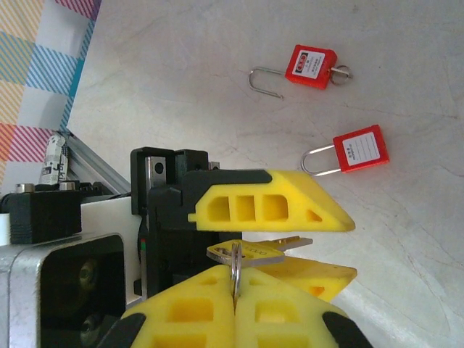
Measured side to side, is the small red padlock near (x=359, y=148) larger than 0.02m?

yes

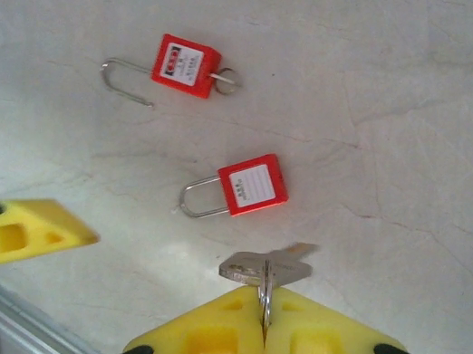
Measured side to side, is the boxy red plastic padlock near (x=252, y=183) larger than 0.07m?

no

